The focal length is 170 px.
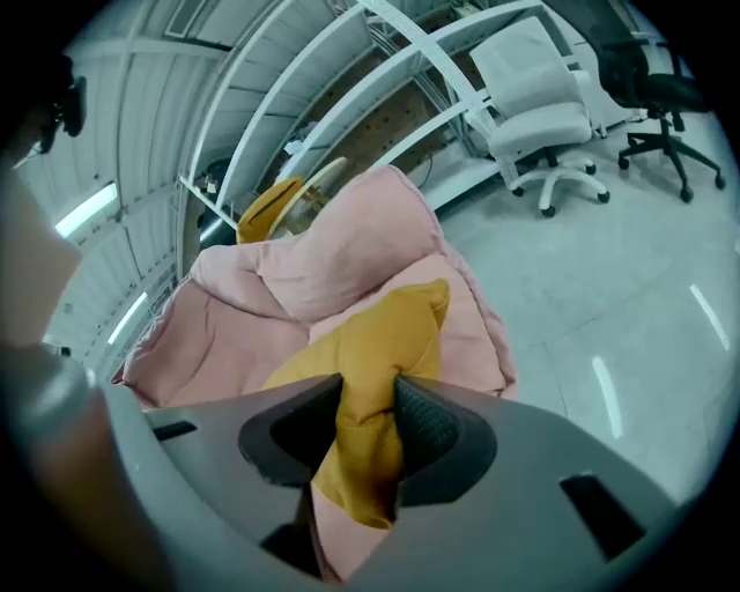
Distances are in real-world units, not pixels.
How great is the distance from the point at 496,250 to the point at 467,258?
16.6 centimetres

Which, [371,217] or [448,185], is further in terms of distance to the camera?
[448,185]

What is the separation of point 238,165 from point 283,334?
153.8 centimetres

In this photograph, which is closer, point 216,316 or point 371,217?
point 371,217

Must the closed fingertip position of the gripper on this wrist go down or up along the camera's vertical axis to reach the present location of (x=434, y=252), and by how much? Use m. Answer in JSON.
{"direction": "up", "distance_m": 0.116}

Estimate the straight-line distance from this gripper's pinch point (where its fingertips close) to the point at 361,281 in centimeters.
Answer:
20.6

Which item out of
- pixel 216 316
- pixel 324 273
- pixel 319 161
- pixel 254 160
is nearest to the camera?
pixel 324 273

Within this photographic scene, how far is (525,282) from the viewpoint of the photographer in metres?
0.592

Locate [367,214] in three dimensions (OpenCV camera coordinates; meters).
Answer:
(-0.003, -0.123, 0.256)

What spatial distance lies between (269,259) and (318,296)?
0.176 meters

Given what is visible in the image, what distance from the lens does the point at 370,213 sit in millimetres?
254

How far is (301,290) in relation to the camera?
1.190ft

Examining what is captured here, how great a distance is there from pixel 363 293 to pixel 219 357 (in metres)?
0.423

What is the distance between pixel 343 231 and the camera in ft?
0.894

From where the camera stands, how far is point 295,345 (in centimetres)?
41.0

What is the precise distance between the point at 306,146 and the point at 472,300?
130.3 centimetres

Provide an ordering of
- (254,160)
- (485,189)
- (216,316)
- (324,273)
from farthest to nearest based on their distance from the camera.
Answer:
(254,160)
(485,189)
(216,316)
(324,273)

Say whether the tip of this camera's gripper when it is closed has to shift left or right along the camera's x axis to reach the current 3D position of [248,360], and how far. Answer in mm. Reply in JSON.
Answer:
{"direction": "left", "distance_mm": 305}

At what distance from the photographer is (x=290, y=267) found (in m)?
0.356

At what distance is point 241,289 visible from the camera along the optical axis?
16.89 inches

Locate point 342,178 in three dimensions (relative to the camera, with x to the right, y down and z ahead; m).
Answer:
(-0.273, -1.194, 1.605)

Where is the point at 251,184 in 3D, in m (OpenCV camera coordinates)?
(-1.297, -1.209, 1.522)

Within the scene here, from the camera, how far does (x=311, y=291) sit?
350mm

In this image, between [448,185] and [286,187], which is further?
[448,185]

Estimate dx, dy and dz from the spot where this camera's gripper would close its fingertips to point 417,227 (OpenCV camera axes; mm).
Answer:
(79, -152, 138)

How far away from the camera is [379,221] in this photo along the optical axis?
0.824 ft

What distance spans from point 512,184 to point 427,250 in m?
1.075
